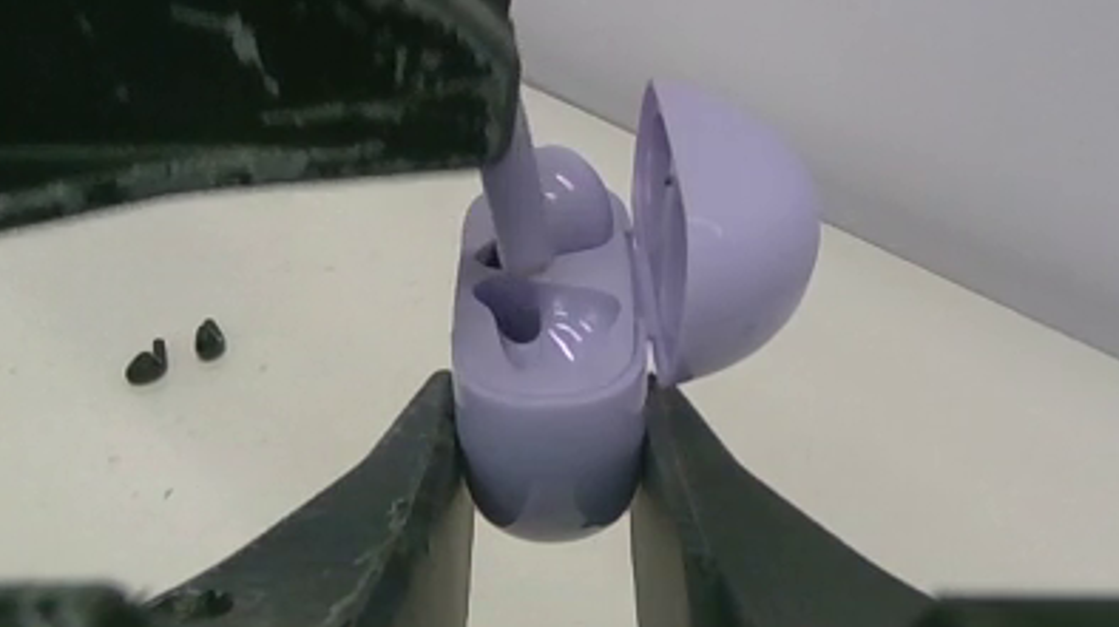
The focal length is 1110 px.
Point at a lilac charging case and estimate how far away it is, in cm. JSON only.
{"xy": [671, 287], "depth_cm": 11.3}
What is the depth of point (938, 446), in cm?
52.7
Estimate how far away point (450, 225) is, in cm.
67.3
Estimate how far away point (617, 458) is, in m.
0.114
